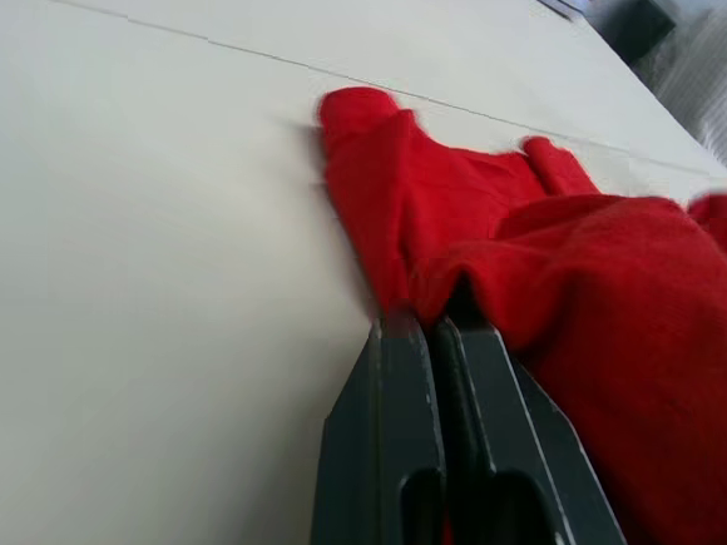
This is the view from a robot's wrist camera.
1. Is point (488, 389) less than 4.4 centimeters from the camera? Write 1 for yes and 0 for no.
0
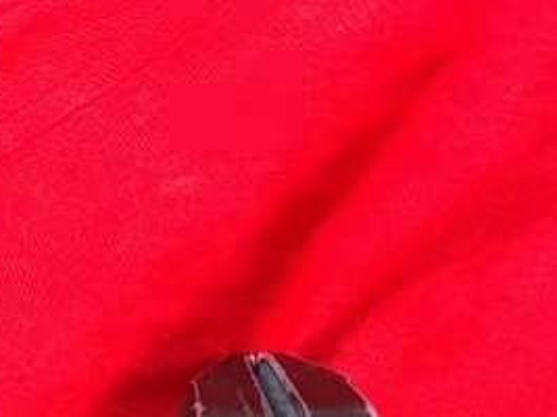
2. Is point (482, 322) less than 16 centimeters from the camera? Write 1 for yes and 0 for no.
1
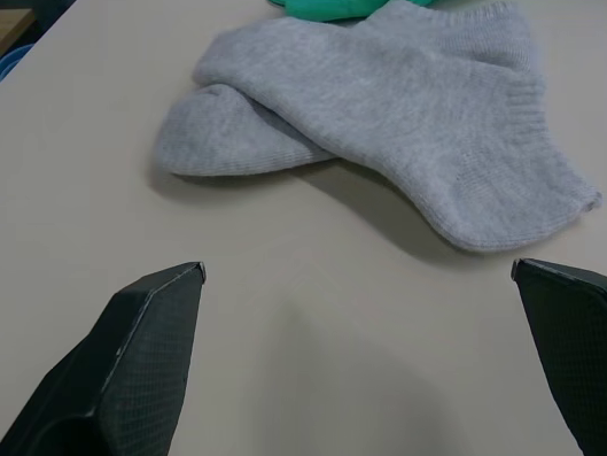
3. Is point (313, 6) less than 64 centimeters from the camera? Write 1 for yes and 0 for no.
1
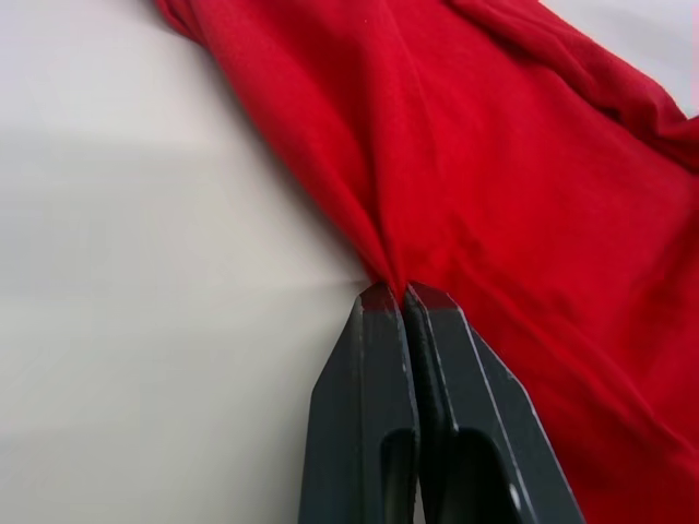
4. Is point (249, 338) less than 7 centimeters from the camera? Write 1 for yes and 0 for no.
0
